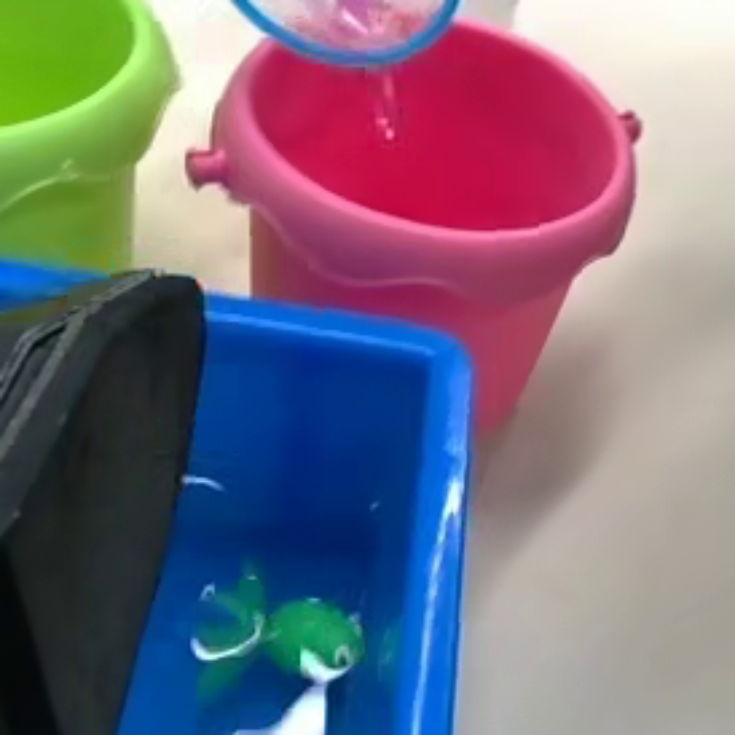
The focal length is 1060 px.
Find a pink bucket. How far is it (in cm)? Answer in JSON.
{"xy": [438, 191], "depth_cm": 34.1}
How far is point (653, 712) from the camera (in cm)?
28.4
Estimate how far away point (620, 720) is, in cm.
28.0
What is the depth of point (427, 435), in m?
0.23
